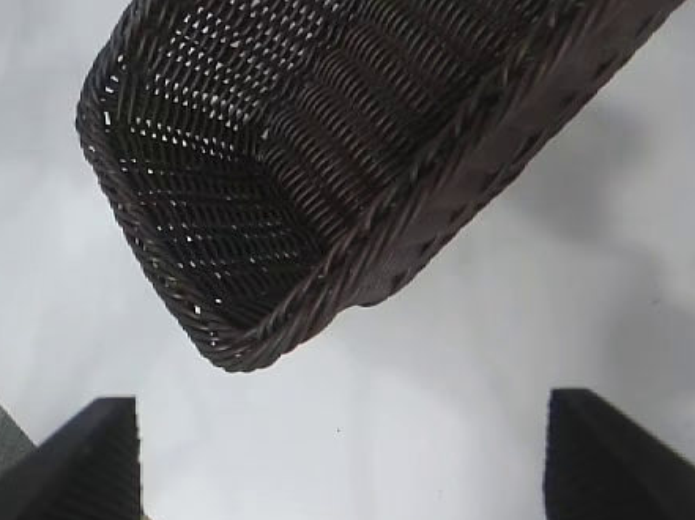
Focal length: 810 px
> Estimate the distance from the camera to the surface at x=374, y=188. Answer in a sentence.
The z-distance from the camera to the surface at x=374, y=188 is 15.5 inches.
> Estimate the distance from the camera to the surface at x=189, y=120. Answer in a sentence.
The z-distance from the camera to the surface at x=189, y=120 is 16.7 inches.
> Estimate the distance from the camera to the surface at x=568, y=467. Answer in a sentence.
The z-distance from the camera to the surface at x=568, y=467 is 4.4 inches.
